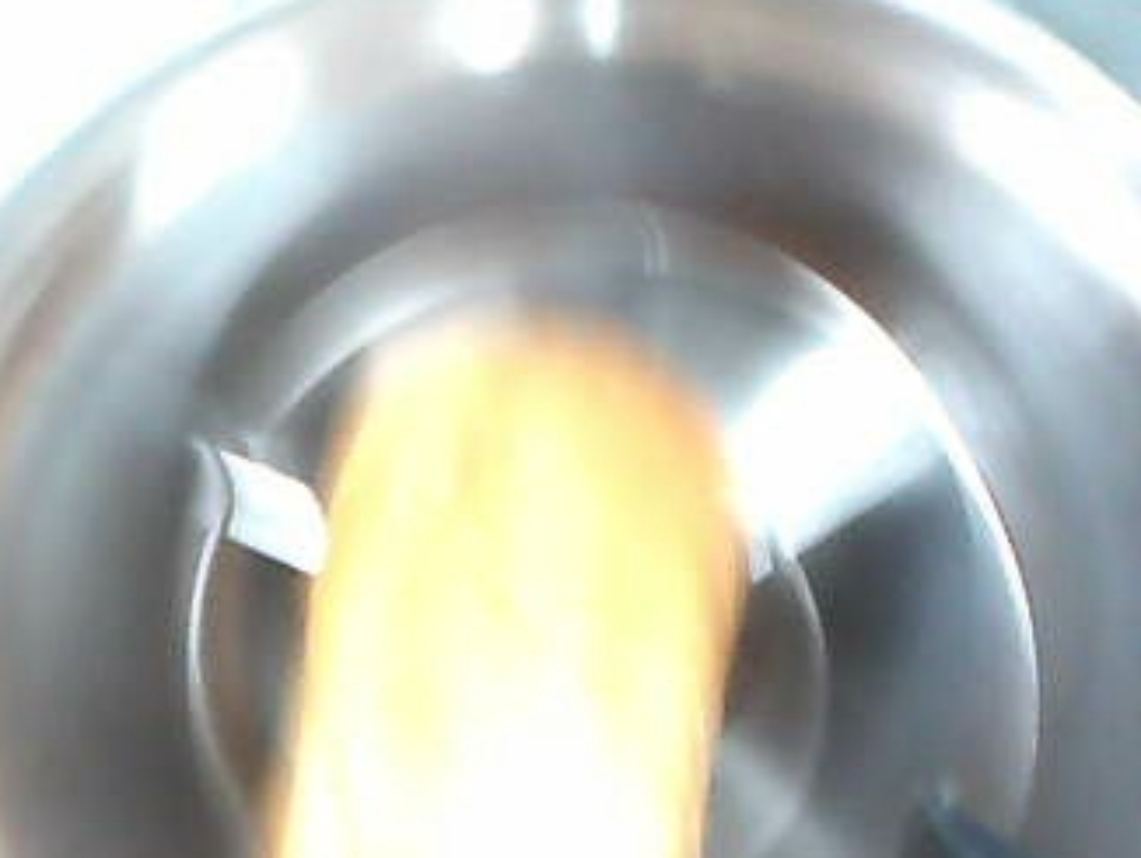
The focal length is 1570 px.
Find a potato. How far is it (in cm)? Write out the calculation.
Pixel: (495, 733)
Opposite edges: (282, 714), (708, 802)
Apparent size = √((708 - 282)² + (802 - 714)²) = 435 px
True size ≈ 4.8 cm
Depth = focal length · true size / apparent size = 1570 · 4.8 / 435 = 17.3 cm
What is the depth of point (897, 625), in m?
0.210
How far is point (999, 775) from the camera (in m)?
0.201
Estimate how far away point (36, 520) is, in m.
0.181
